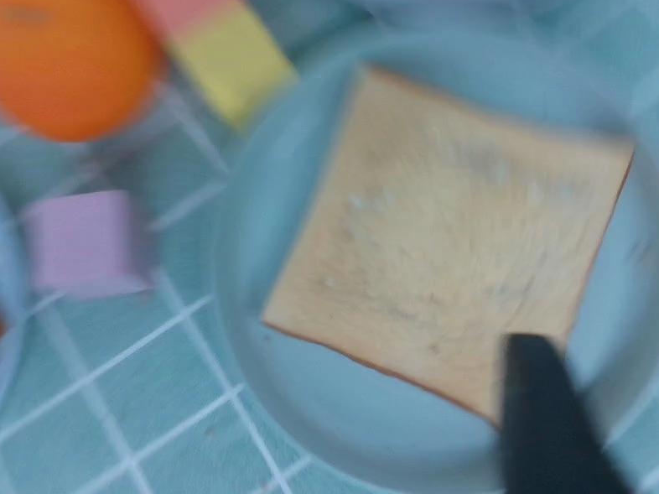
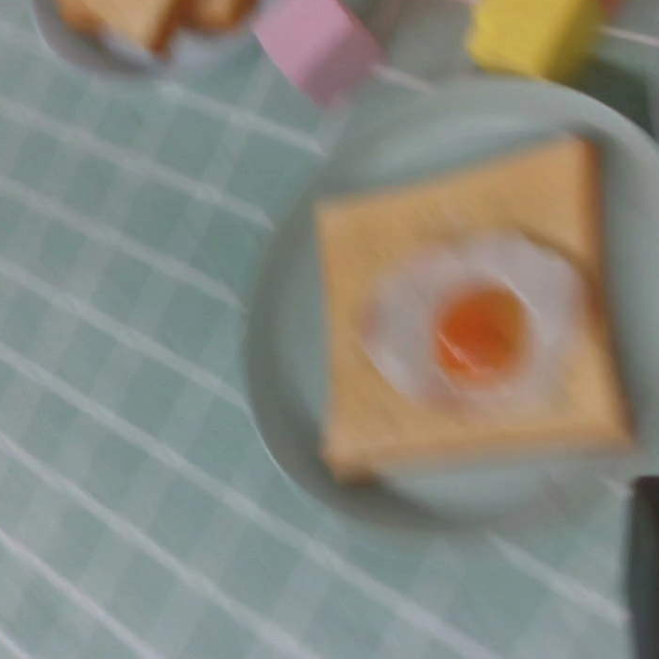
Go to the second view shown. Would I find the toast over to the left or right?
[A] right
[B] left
A
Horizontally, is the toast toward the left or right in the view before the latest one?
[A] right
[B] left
A
